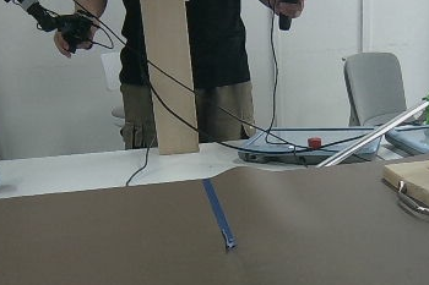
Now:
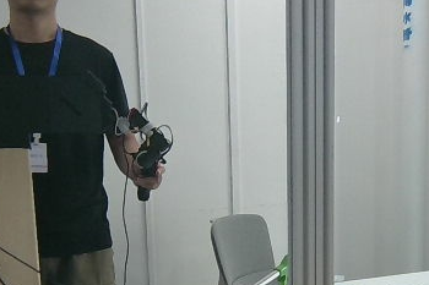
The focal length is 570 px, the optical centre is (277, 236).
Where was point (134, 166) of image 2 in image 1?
out of view
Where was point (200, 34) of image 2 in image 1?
out of view
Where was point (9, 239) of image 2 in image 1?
[167, 61]
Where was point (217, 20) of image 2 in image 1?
out of view
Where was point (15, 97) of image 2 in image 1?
out of view
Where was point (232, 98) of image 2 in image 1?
out of view
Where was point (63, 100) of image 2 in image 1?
out of view
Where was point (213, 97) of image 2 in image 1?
out of view
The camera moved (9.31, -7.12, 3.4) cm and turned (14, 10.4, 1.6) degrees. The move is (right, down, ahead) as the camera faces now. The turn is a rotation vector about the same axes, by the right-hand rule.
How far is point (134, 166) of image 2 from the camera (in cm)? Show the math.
Same point in image 1: out of view, so can't triangulate
Estimated depth ≈ 143.0 cm
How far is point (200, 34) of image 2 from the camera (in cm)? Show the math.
Same point in image 1: out of view, so can't triangulate
Estimated depth ≈ 260.6 cm
